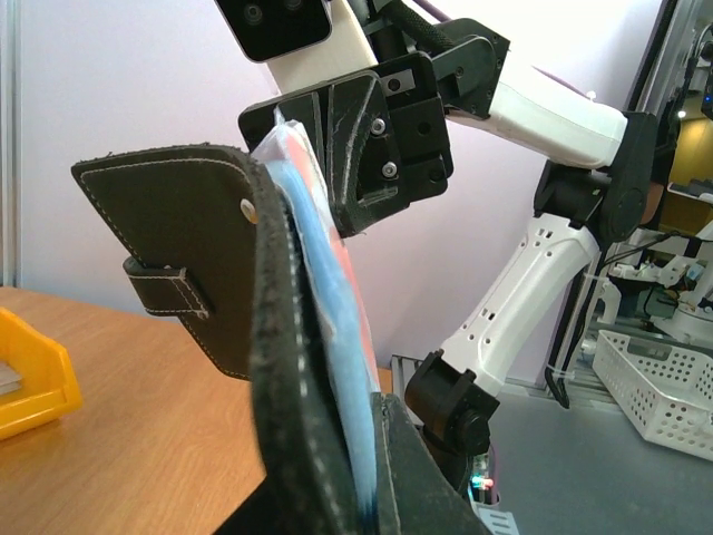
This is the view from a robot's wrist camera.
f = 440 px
[request] I'd like the distance from the camera to point 597,474. Give it in mm. No need to be exact. Say it as you would aloud.
[reply] Five hundred seventy-five millimetres.
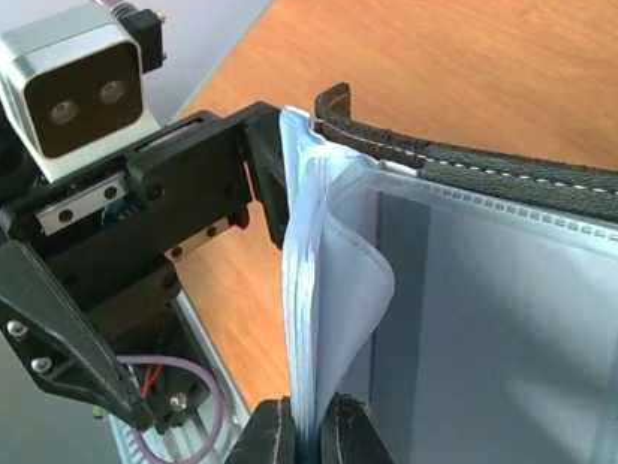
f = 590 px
[request] I'd like the distance from the camera to point 54,285. Give it in mm. No need to be exact. Say it as you would aloud.
[reply] One hundred ninety-six millimetres.
